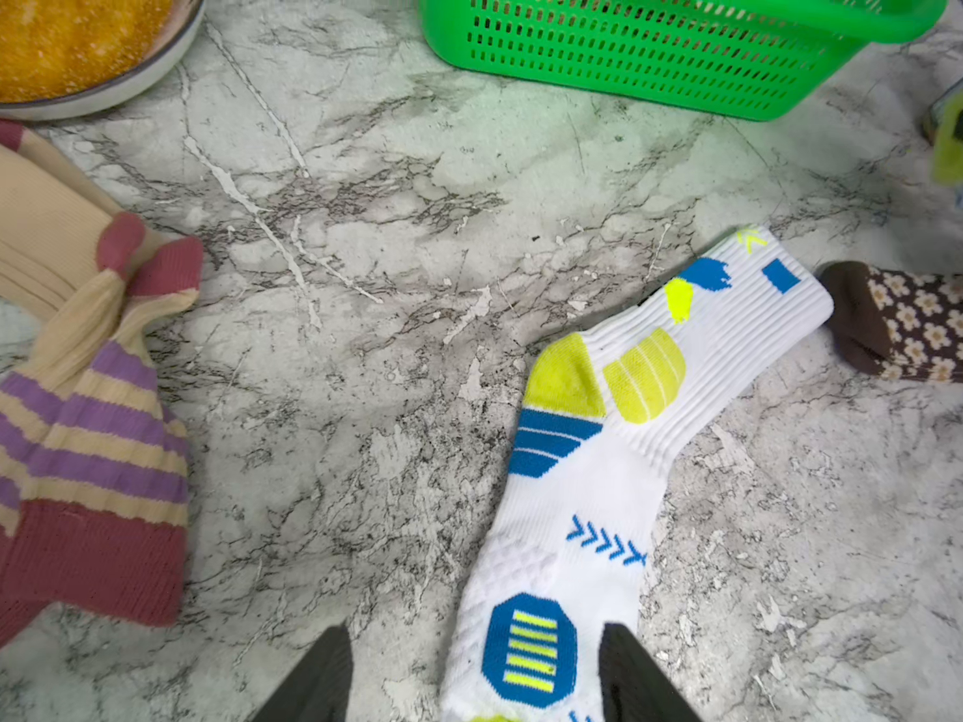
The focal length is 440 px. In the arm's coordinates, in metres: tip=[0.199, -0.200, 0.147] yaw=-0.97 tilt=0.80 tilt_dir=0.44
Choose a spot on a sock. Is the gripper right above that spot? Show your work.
Sock: at (96, 555)
Going straight down, the gripper lands at: (426, 590)
Error right in the picture ≈ -0.143 m
Error up in the picture ≈ 0.017 m
Picture right, in the arm's axes = (cos(yaw), sin(yaw)) = (cos(-0.97), sin(-0.97)) = (0.565, -0.825)
Picture up, in the arm's axes = (-sin(yaw), cos(yaw)) = (0.825, 0.565)
Move = error right × picture right + error up × picture up = -0.143 × (0.565, -0.825) + 0.017 × (0.825, 0.565) = (-0.067, 0.128) m
New position = tip + move = (0.199, -0.200) + (-0.067, 0.128) = (0.132, -0.072) m
Length of the move = √((-0.067)² + 0.128²) = 0.144 m
Lined up (within 0.02 m)? 0.144 ≥ 0.02, so no
